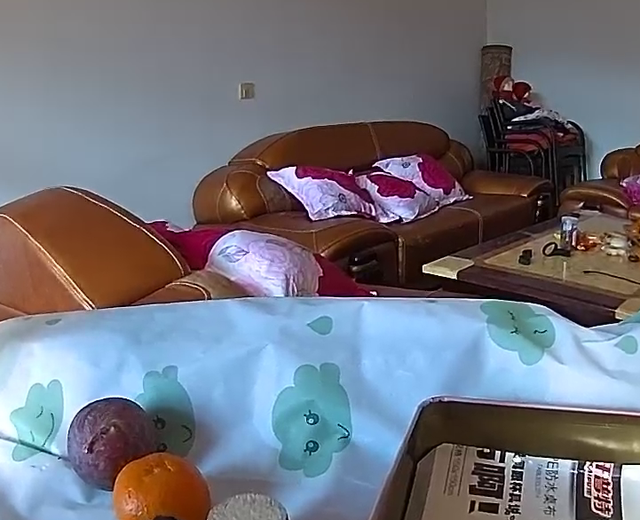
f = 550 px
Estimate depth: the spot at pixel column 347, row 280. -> Looks like 158.6cm.
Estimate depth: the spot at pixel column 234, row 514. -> Looks like 20.4cm.
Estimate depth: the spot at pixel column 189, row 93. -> Looks like 264.4cm.
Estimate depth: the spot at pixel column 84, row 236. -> Looks like 119.3cm.
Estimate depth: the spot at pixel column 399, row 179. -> Looks like 289.7cm.
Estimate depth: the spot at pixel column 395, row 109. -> Looks like 370.4cm.
